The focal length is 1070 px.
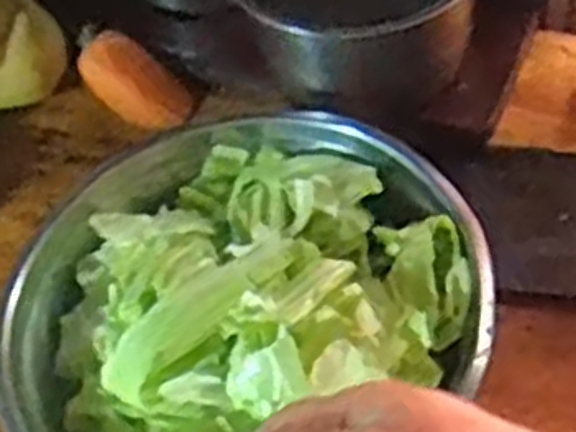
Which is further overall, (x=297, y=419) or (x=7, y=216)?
(x=7, y=216)

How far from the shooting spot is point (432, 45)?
624 millimetres

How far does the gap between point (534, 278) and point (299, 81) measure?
0.176m

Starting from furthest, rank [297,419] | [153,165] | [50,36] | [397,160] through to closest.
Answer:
[50,36] → [153,165] → [397,160] → [297,419]

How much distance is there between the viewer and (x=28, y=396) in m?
0.534

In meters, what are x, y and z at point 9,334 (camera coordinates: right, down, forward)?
(-0.134, 0.058, 0.543)

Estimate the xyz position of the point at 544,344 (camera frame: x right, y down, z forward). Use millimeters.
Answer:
(137, 69, 561)

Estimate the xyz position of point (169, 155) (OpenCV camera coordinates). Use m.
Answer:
(-0.065, -0.033, 0.622)

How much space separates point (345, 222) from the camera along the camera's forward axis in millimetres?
565

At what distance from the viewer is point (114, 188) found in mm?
618

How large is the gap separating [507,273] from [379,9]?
0.622 feet

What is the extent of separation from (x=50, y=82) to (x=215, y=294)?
0.233 meters

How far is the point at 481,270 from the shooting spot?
522 millimetres

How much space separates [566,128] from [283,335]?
252 millimetres

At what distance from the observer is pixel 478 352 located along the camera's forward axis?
508 mm

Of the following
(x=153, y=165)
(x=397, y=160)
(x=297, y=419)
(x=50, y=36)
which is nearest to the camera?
(x=297, y=419)

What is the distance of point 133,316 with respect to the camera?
52.4 centimetres

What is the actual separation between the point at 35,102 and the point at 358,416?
0.377 metres

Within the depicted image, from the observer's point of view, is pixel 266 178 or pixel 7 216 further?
pixel 7 216

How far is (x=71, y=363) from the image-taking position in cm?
57.7

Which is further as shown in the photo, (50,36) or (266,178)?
(50,36)

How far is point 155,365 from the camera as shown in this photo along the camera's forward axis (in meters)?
0.510

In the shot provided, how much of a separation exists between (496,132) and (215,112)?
17.5 cm
